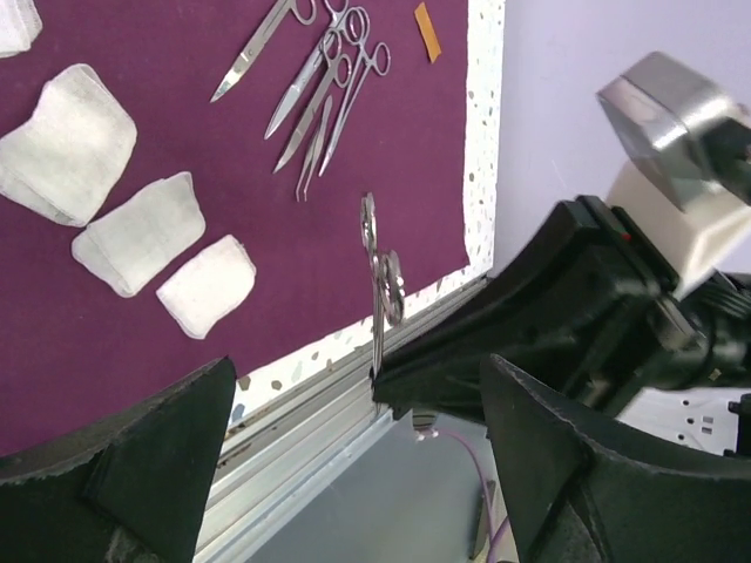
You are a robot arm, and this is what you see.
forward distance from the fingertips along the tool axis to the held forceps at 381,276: 0.044 meters.
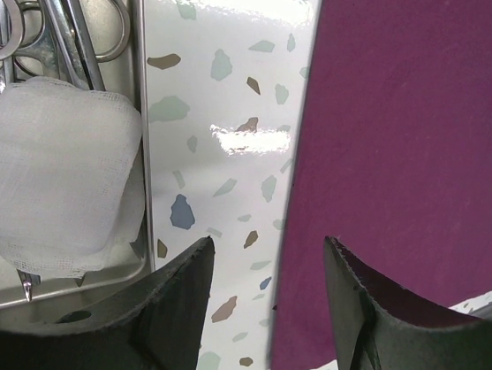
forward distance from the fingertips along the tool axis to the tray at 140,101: 0.048 meters.
